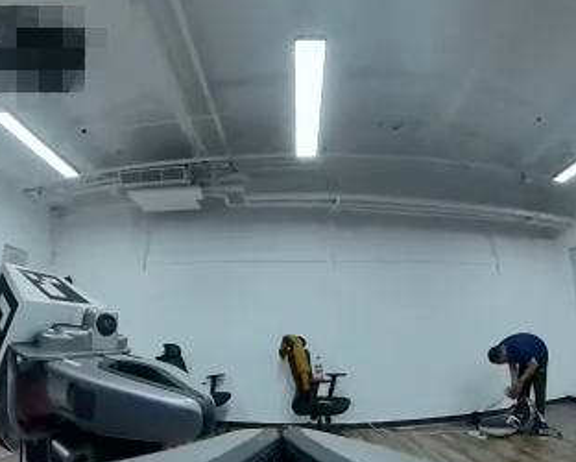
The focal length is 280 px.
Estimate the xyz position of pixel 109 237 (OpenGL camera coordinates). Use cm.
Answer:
(-282.5, -0.8, -402.8)

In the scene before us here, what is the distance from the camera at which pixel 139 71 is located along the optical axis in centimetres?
252.2

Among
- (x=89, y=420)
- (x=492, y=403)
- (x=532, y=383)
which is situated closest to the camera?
(x=89, y=420)

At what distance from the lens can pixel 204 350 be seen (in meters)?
3.32

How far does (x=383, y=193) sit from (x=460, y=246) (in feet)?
4.59

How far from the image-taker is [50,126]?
2.82 m

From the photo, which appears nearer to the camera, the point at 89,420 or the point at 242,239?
the point at 89,420

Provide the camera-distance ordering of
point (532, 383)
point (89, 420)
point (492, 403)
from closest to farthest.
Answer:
point (89, 420), point (532, 383), point (492, 403)

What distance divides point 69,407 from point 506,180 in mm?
5512

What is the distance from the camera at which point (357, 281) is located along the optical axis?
361.3cm

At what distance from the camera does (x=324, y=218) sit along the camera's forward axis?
13.098 feet

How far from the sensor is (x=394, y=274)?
3.64 meters

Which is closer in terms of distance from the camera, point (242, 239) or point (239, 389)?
point (239, 389)

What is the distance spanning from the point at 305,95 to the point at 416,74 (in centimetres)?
161.3

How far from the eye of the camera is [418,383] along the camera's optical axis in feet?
10.06

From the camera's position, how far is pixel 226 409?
3.03 metres

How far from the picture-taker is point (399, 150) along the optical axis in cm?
403.5

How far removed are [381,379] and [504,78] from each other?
12.886 ft

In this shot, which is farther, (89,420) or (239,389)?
(239,389)

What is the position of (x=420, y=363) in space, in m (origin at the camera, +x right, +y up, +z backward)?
(1.754, -1.660, -3.165)

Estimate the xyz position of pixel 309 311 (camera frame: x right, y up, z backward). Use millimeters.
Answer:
(279, -1027, -3479)

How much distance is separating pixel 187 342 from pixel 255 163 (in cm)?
252.0

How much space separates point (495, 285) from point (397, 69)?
10.449 ft
